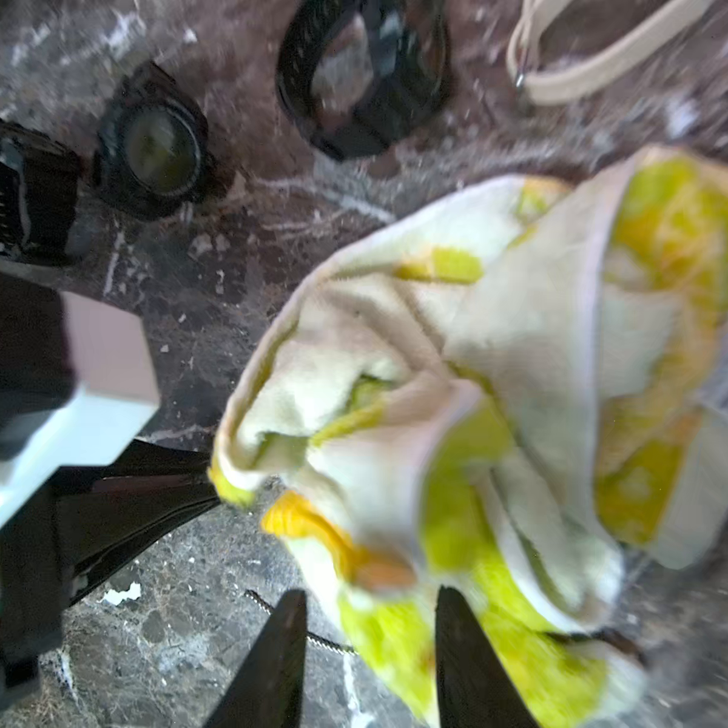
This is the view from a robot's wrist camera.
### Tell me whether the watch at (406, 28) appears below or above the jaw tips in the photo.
Above.

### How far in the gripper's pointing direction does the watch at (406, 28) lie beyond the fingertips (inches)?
~5 in.

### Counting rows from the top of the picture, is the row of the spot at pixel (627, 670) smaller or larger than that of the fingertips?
Larger.

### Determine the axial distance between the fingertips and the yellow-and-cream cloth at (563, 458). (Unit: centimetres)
~4 cm.

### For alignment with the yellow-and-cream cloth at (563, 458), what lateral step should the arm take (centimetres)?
Right: 6 cm.

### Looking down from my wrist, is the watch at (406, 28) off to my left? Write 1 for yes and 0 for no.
0

